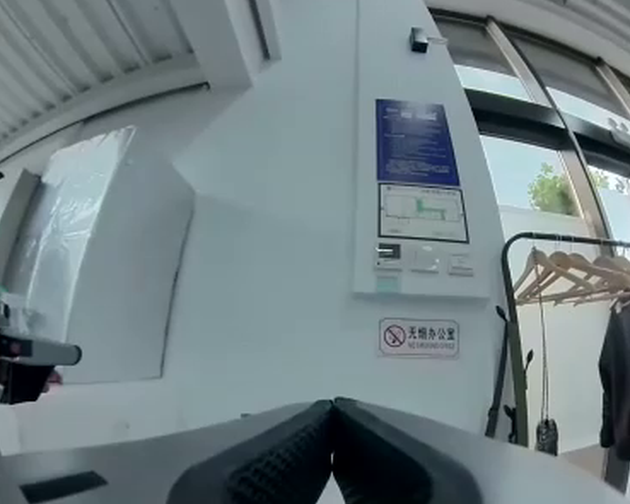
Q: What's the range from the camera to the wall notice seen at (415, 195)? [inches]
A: 32.5 inches.
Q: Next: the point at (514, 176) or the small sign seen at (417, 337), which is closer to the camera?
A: The small sign seen at (417, 337).
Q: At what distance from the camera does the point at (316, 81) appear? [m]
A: 1.151 metres.
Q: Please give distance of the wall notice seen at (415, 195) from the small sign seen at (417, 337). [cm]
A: 46.7 centimetres.
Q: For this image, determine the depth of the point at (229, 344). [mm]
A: 747 millimetres.
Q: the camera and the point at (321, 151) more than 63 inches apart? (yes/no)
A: No.
